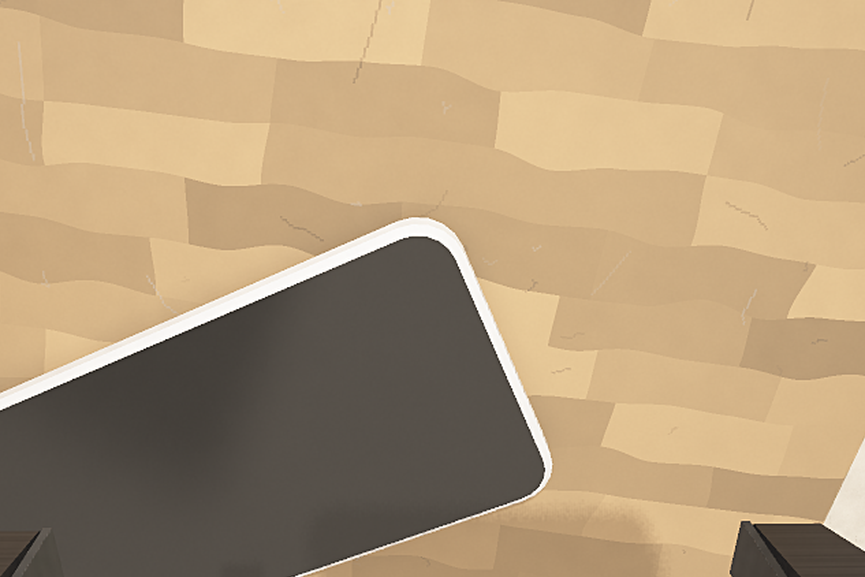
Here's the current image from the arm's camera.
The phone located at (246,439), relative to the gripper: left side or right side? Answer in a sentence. To bring the tool in line with the phone located at (246,439), nudge it left.
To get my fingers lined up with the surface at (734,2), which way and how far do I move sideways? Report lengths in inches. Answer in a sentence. The left-right offset of the surface at (734,2) with respect to the end effector is 2.6 inches to the right.
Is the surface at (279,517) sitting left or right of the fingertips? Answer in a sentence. Compared with the jaws, the surface at (279,517) is off to the left.
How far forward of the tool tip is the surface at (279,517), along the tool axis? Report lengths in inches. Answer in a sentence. The along-axis distance from the fingertips to the surface at (279,517) works out to 3.5 inches.
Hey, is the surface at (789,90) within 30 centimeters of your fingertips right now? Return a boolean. true
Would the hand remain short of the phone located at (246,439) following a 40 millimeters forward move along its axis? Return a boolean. true
